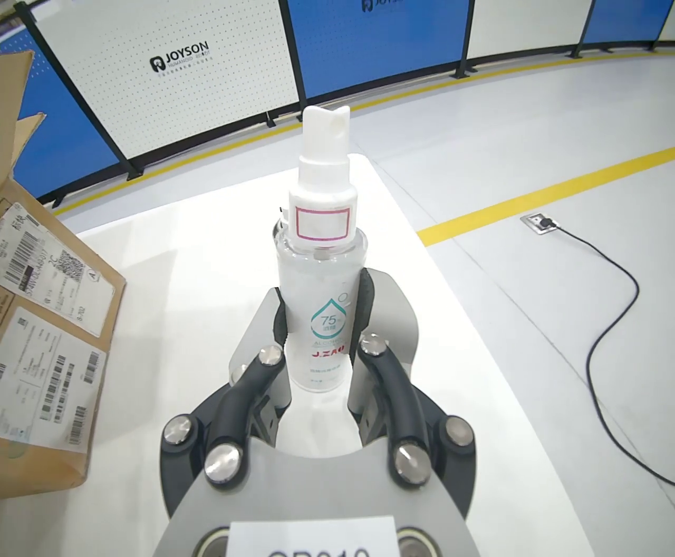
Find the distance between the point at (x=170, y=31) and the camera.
144.2 cm
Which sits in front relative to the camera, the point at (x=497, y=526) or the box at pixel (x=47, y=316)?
the point at (x=497, y=526)
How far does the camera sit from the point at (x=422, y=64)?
201.0 cm
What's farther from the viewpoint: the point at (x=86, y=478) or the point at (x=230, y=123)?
the point at (x=230, y=123)
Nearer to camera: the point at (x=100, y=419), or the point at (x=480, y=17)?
the point at (x=100, y=419)
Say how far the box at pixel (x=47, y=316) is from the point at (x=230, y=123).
222.6 cm
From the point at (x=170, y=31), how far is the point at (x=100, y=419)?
223.2 cm
